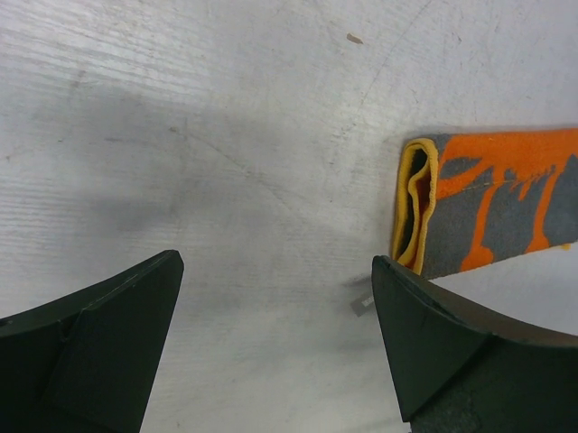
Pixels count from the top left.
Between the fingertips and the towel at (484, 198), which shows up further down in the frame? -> The fingertips.
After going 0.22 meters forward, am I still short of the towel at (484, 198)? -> Nope.
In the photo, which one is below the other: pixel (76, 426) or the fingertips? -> Pixel (76, 426).
